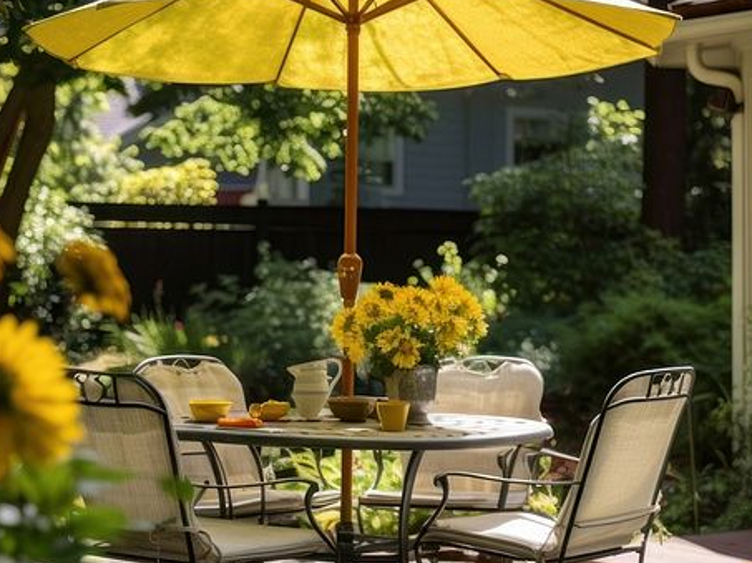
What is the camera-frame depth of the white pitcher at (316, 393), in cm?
641.8
